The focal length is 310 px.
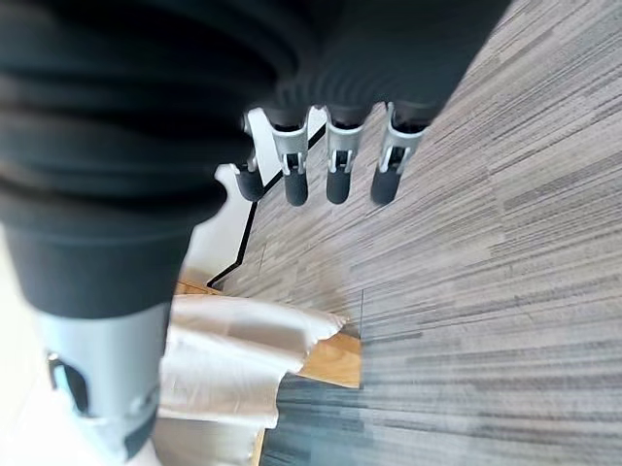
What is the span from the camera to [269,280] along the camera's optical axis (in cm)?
135.7

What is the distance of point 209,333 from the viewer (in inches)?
24.12

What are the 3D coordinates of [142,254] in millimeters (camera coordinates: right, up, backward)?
(-31, -1, -63)

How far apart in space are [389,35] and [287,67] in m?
0.023

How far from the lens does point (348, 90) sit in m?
0.080

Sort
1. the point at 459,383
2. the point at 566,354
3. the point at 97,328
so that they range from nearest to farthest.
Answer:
the point at 97,328, the point at 566,354, the point at 459,383

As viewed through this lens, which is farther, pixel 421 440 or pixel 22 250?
pixel 421 440

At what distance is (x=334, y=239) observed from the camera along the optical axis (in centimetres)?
105.4

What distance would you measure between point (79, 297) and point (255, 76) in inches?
2.23

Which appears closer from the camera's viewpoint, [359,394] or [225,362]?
[225,362]

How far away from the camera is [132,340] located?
0.228 ft

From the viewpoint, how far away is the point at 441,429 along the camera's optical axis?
22.95 inches

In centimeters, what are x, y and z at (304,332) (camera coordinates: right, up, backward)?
(1.9, -19.5, -70.6)

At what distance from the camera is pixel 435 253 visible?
71.0 cm

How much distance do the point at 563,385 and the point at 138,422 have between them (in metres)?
0.606

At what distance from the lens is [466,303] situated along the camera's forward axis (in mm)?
620

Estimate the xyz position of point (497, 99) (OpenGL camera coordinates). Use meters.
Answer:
(0.455, 0.337, -0.698)

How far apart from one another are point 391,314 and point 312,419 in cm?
39.0

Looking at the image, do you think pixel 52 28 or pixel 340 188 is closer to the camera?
pixel 52 28

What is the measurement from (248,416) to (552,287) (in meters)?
0.578

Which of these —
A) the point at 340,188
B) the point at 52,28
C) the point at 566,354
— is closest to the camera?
the point at 52,28

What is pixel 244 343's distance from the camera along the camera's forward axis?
2.065 ft
